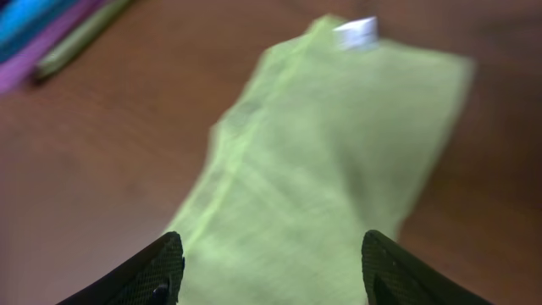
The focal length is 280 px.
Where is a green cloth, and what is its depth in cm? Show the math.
Pixel: (330, 136)
Opposite edges: (213, 130), (403, 218)
Span in the image = sqrt((403 - 213)^2 + (218 - 130)^2) = 209 px
Physical span: about 16.9 cm
Distance = focal length * physical span / span in the image = 280 * 16.9 / 209 = 22.6 cm
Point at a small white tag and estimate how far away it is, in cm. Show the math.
Pixel: (356, 33)
Opposite edges: (339, 40), (376, 31)
Span in the image = sqrt((376 - 339)^2 + (40 - 31)^2) = 38 px
Physical span: about 3.2 cm
Distance = focal length * physical span / span in the image = 280 * 3.2 / 38 = 23.6 cm
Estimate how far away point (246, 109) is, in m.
0.245
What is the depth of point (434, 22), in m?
0.227
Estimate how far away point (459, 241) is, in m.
0.188
